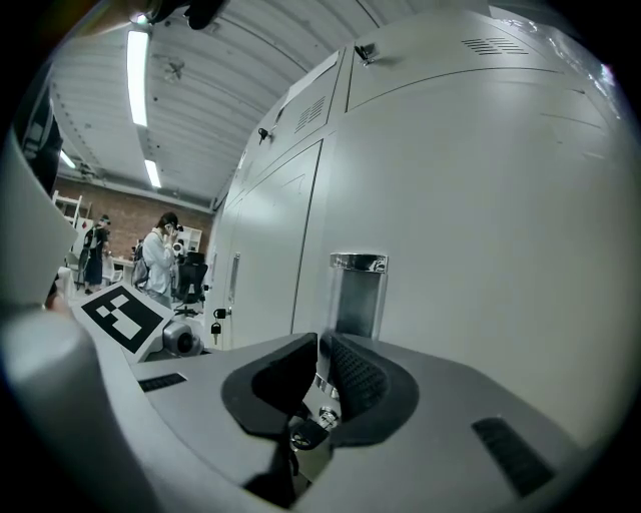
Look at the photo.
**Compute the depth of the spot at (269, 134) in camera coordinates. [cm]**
35.1 cm.

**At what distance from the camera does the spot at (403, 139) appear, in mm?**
95 mm.

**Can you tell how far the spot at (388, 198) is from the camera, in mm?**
99 mm.

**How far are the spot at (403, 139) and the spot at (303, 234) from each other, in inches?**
5.0 in.

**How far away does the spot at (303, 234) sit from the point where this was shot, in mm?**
157 mm.

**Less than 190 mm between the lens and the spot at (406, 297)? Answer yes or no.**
Yes.

